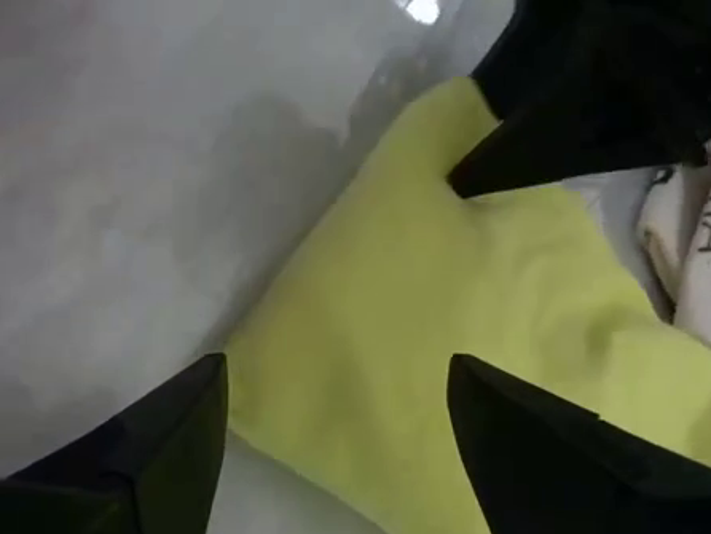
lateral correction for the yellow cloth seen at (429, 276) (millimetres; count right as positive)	+36
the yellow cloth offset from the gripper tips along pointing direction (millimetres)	87
